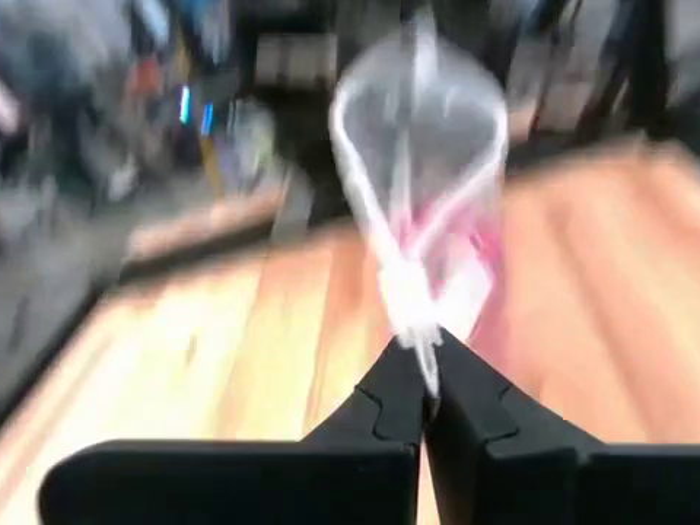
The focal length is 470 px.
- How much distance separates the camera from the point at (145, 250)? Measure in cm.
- Approximately 77cm.
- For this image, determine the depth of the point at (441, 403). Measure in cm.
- Approximately 8cm.
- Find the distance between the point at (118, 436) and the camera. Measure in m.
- Somewhere near 0.45m.
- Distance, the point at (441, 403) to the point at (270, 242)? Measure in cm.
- About 55cm.
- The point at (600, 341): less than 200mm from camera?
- no
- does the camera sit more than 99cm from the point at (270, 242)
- no
